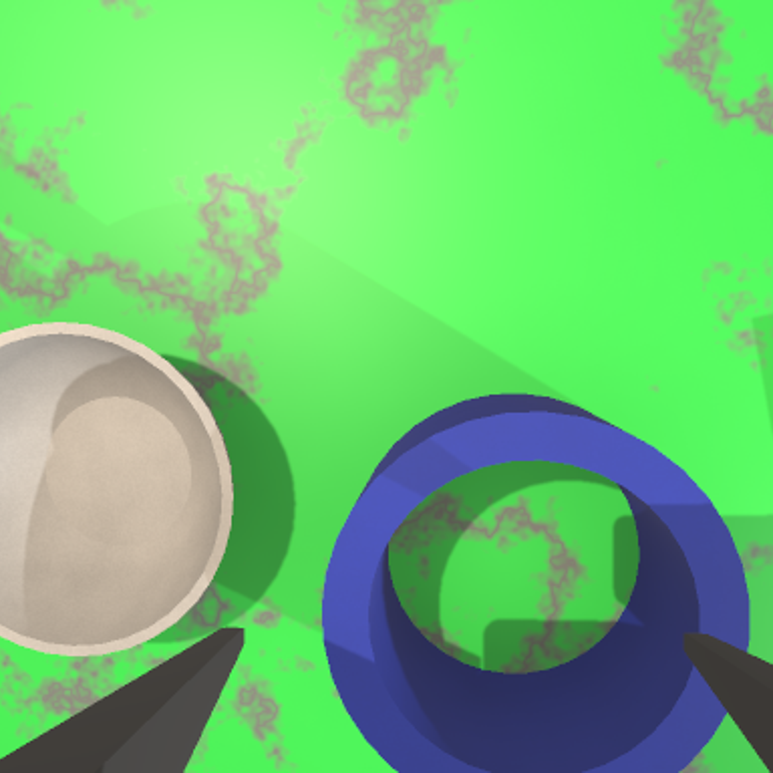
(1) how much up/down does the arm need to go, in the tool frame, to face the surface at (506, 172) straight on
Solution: 11.5 cm up
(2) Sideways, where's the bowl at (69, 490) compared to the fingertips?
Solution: 11.8 cm left
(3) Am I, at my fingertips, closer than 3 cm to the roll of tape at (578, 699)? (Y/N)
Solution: N
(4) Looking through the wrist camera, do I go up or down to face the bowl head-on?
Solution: up
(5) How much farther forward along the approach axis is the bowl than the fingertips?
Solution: 6.2 cm
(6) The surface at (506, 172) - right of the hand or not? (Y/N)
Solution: Y
